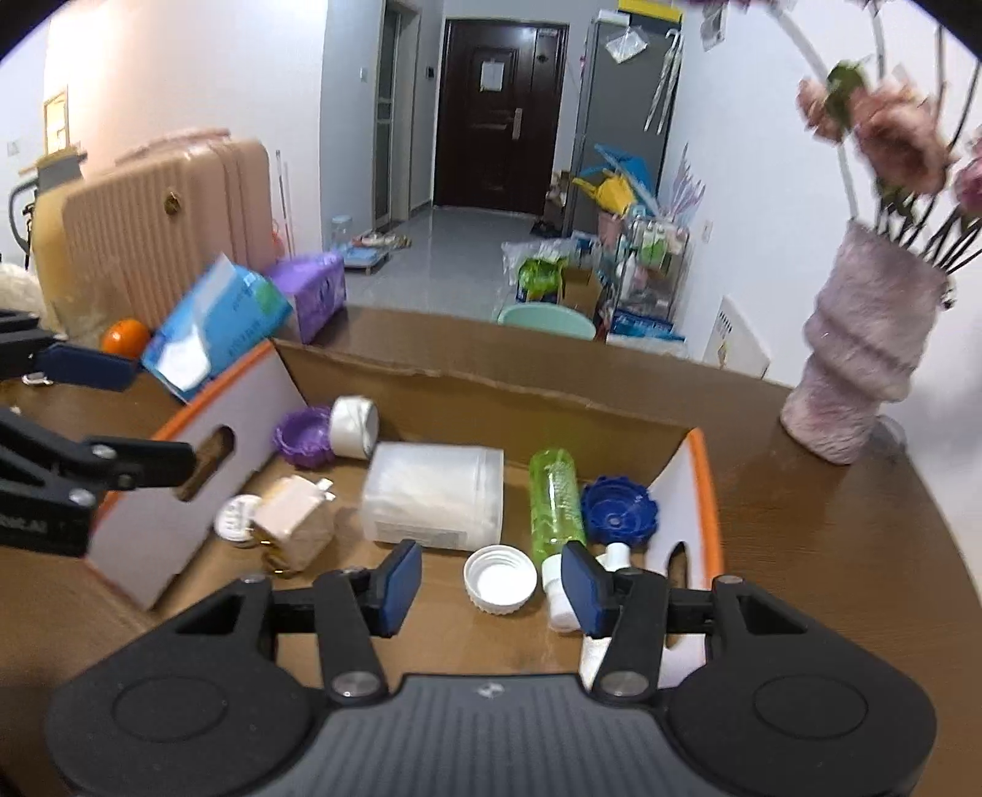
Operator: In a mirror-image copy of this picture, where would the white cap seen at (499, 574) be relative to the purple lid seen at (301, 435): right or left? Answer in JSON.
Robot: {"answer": "left"}
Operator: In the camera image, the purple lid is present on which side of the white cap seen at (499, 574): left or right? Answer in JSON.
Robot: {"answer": "left"}
